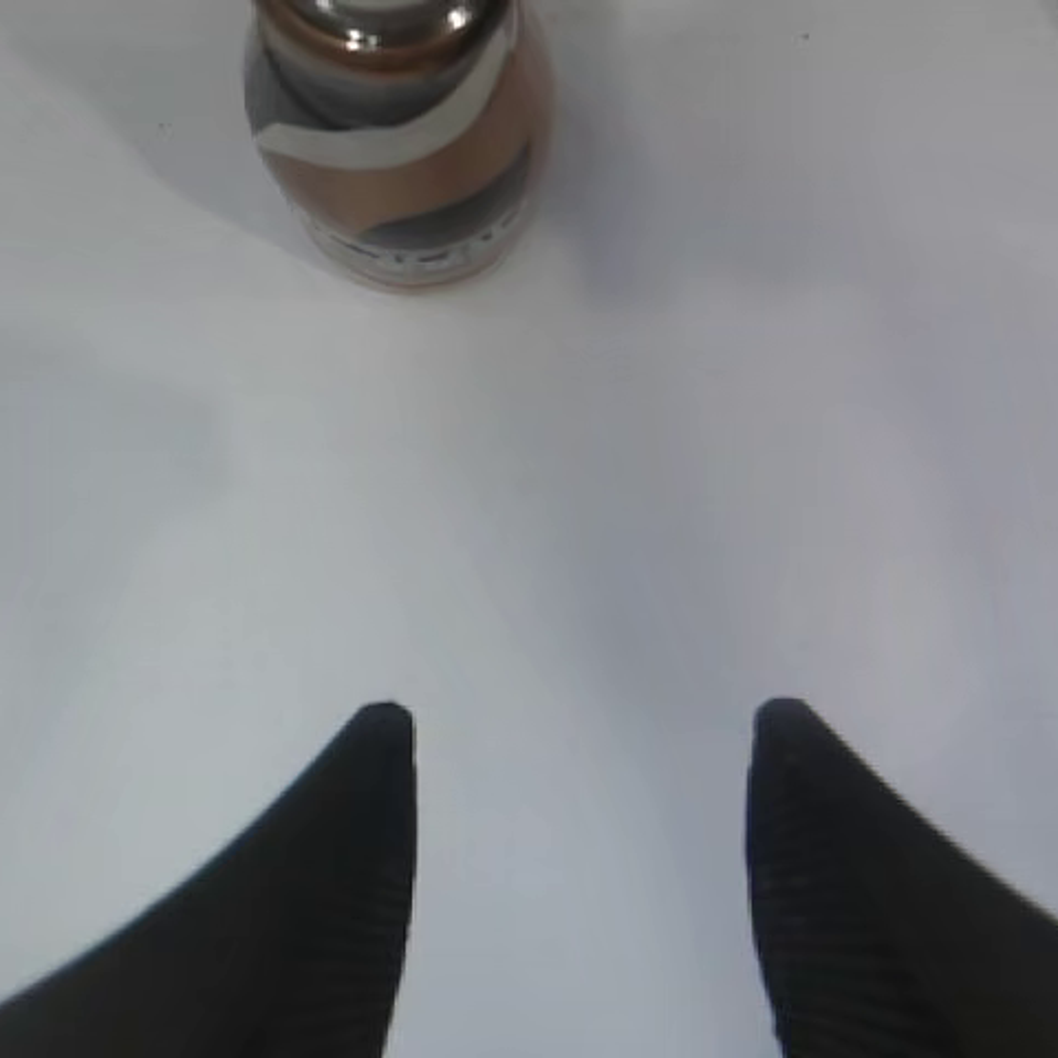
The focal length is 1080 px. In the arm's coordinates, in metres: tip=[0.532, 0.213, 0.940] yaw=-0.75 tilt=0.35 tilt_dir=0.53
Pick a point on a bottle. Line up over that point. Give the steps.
Bottle: at (400, 124)
Going straight down, the gripper lands at: (509, 593)
Offset right in the image ≈ -0.023 m
Offset up in the image ≈ 0.086 m
Image right, in the arm's axes = (cos(yaw), sin(yaw)) = (cos(-0.75), sin(-0.75)) = (0.732, -0.682)
Image up, in the arm's axes = (-sin(yaw), cos(yaw)) = (0.682, 0.732)
Move = offset right × image right + offset up × image up = -0.023 × (0.732, -0.682) + 0.086 × (0.682, 0.732) = (0.042, 0.079) m
Target = tip + move = (0.532, 0.213) + (0.042, 0.079) = (0.574, 0.292) m
Distance to move = √(0.042² + 0.079²) = 0.089 m
Lined up before the move (within 0.02 m)? 0.089 ≥ 0.02, so no
